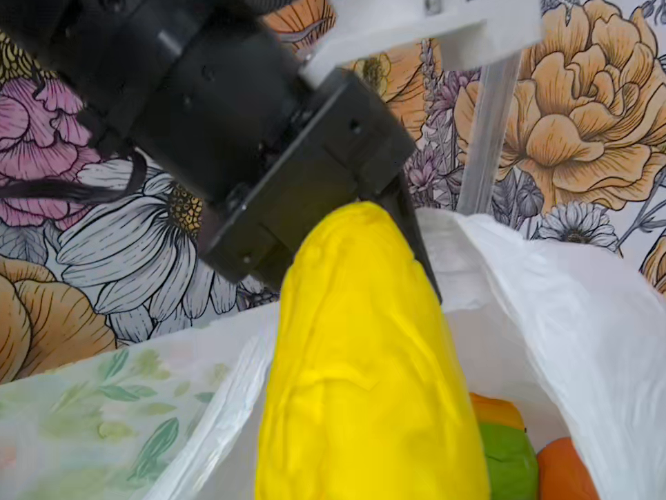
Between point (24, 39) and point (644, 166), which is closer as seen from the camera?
point (24, 39)

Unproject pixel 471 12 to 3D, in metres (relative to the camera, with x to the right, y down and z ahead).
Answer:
(0.048, -0.073, 0.162)

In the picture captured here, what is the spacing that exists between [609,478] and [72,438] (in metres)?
0.449

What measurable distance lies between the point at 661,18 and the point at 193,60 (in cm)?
61.2

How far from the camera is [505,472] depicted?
0.340m

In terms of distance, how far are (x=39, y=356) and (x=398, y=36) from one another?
1.838 ft

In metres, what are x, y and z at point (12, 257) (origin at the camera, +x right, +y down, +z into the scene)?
(-0.321, 0.012, 0.508)

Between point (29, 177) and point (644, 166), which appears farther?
point (644, 166)

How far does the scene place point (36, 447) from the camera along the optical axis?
425 millimetres

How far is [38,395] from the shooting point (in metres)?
0.479

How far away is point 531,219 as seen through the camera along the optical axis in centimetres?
73.8

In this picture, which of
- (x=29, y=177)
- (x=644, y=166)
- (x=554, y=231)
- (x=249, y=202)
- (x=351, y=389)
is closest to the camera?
(x=351, y=389)

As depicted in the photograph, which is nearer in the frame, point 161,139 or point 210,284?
point 161,139

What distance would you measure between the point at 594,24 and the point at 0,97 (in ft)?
2.178

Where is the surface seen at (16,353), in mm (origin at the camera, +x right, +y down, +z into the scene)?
(-347, 112, 543)

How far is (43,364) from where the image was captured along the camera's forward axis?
0.563 m

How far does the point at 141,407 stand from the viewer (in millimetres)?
465

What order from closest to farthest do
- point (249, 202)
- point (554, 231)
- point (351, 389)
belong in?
point (351, 389)
point (249, 202)
point (554, 231)

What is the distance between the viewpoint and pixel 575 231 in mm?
672

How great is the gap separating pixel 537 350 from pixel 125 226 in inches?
19.61

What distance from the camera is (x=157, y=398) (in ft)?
1.557

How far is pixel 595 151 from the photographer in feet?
2.057

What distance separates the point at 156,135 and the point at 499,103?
2.264 ft
